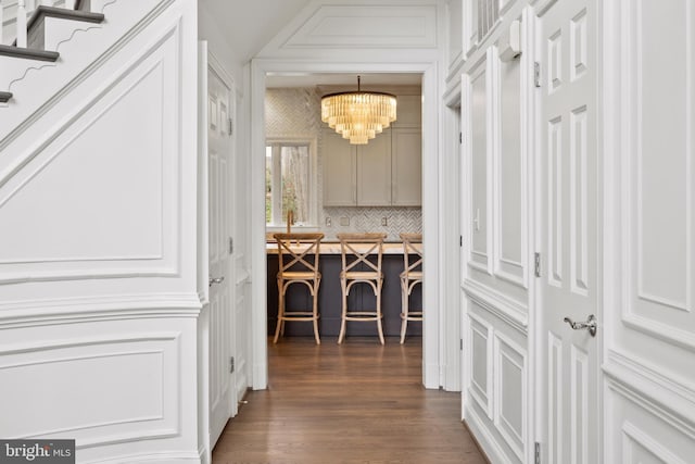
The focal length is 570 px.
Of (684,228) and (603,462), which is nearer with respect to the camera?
(684,228)

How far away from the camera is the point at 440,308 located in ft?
14.2

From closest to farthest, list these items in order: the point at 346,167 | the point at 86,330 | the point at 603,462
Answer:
the point at 603,462 < the point at 86,330 < the point at 346,167

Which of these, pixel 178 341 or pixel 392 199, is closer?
pixel 178 341

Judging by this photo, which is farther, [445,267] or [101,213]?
[445,267]

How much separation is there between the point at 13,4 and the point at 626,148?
3.62 meters

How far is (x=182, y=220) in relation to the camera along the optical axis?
2693 mm

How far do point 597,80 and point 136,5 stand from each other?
2.01 m

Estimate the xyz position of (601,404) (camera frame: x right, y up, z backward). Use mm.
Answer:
(770, -524, -1721)

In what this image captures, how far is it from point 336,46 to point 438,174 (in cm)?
125

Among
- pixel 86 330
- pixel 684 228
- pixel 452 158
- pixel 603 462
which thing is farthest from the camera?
pixel 452 158

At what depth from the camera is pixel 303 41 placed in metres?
4.30

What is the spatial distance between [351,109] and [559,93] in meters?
4.37

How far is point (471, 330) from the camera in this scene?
11.3 ft

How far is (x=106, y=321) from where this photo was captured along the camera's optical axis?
259cm

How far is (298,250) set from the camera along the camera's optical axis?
241 inches

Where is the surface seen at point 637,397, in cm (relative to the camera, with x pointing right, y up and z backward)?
(76, -43, -148)

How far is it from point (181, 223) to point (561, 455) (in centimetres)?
190

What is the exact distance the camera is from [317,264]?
5.84 metres

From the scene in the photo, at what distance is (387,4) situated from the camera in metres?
4.32

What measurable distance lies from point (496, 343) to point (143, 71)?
2169mm

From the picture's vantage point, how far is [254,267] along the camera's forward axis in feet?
14.3

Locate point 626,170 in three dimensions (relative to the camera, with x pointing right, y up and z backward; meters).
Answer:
(0.77, 0.17, -1.56)
